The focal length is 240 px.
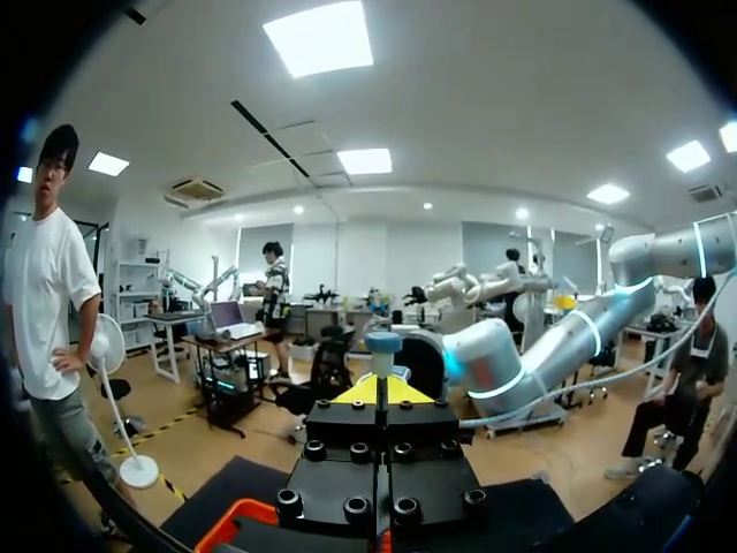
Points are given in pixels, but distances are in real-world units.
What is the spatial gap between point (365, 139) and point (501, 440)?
300.4 centimetres

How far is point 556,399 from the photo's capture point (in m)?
1.700

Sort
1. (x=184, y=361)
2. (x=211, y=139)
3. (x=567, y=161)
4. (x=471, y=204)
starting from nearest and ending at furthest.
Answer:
1. (x=211, y=139)
2. (x=567, y=161)
3. (x=184, y=361)
4. (x=471, y=204)

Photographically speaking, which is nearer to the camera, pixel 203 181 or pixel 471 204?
pixel 203 181

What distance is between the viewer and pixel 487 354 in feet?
1.040

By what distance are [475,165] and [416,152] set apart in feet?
2.617

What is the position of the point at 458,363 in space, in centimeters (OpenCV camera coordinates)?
(11.7, 11.1, 33.8)

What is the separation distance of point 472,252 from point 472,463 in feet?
14.017

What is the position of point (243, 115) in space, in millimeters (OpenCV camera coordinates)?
(-1193, -1507, 1484)

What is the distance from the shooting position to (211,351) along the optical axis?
138.8cm

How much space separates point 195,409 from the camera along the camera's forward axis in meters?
1.544

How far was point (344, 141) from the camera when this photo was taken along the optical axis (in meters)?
2.219

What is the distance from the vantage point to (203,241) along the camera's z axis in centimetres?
437.3

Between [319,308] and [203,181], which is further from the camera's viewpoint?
[319,308]

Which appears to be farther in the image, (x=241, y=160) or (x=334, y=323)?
(x=334, y=323)

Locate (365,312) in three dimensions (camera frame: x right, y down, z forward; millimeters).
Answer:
(-228, 382, 3801)

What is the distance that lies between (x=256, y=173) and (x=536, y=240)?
132.65 inches

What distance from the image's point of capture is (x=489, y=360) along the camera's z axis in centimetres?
31.6

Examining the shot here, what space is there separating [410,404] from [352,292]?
4.747 m

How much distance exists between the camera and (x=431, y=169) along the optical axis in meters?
2.905

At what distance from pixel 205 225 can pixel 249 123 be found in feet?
12.810

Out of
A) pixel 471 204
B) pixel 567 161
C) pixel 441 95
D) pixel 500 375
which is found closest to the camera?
pixel 500 375

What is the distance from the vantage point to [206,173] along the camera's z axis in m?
2.397
